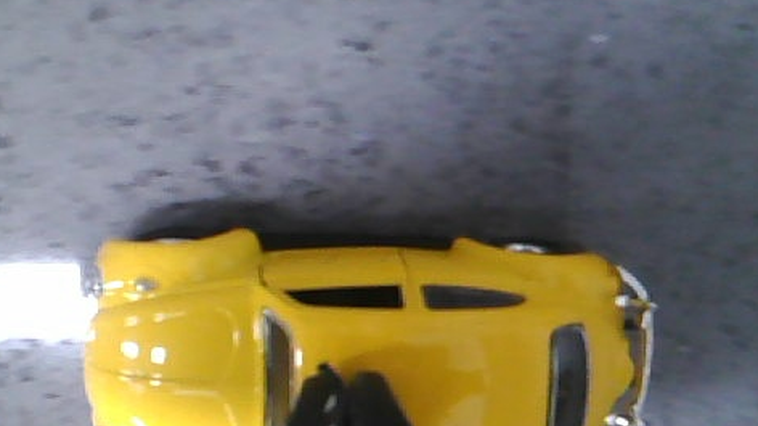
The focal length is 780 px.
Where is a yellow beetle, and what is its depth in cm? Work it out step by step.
Position in the image: (511, 349)
Endpoints: (85, 354), (647, 376)
Size in pixels = sqrt((647 - 85)^2 + (376 - 354)^2) = 562 px
Actual size ≈ 10.1 cm
Depth = focal length * actual size / size in pixels = 780 * 10.1 / 562 = 14.0 cm
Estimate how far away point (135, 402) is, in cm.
13.3
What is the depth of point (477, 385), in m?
0.130
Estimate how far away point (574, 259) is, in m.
0.146
